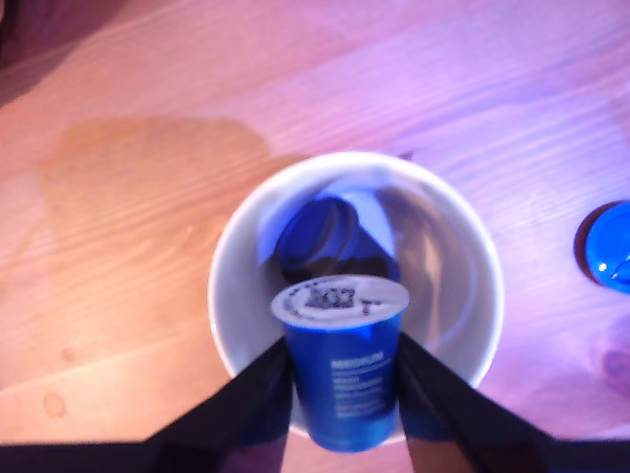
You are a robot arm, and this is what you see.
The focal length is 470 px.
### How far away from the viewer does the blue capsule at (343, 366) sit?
~104 mm

